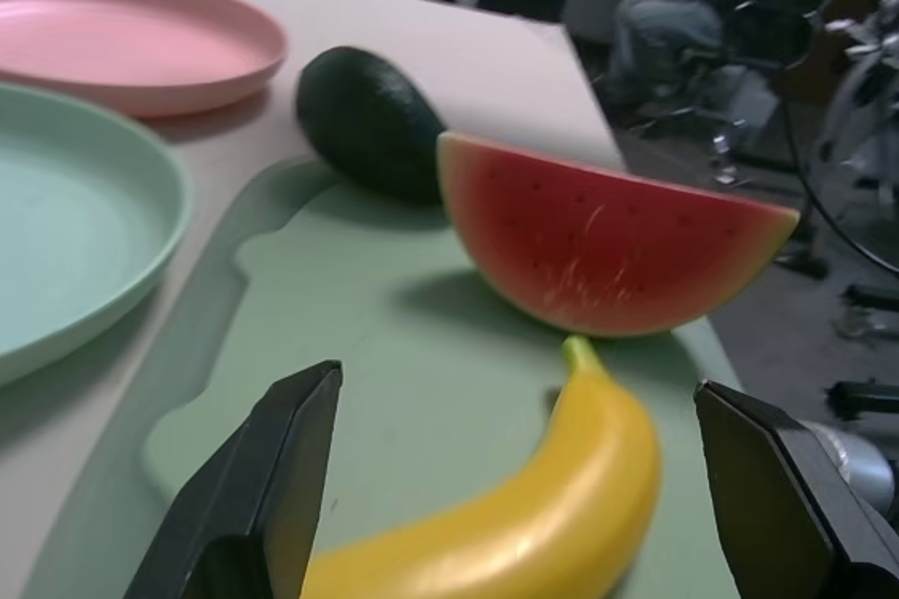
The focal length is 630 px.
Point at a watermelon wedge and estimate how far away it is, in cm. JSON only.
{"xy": [599, 253], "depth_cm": 23.4}
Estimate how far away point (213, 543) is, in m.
0.078
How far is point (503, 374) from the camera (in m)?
0.239
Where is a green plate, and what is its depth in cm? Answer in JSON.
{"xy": [74, 202], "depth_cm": 25.8}
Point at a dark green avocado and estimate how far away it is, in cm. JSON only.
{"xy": [368, 122], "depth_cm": 28.7}
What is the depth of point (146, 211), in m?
0.256
